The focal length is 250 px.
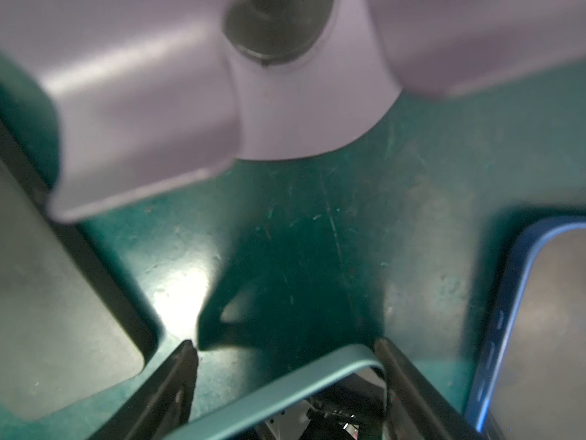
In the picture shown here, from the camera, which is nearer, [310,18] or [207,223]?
[310,18]

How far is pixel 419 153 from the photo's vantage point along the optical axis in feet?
0.250

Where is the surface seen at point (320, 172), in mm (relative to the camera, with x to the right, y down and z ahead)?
(9, -14, 78)

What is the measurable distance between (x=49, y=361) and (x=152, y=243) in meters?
0.063

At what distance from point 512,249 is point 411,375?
0.165ft

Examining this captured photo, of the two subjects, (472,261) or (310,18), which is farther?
(472,261)

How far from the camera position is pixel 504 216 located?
0.266ft

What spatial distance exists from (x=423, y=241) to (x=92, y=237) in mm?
116

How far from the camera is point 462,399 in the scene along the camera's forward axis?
0.336ft

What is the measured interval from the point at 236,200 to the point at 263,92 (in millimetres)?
32

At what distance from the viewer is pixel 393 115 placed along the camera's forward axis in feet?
0.240

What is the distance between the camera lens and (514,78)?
0.070 metres

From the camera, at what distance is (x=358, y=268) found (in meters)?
0.087

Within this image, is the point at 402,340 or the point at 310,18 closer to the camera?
the point at 310,18

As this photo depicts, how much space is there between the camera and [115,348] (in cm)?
9.2

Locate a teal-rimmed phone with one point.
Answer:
[288,384]

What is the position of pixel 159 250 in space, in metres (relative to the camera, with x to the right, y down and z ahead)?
(-0.048, 0.010, 0.088)

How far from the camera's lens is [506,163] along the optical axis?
0.251 ft

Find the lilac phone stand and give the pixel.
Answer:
(151,114)
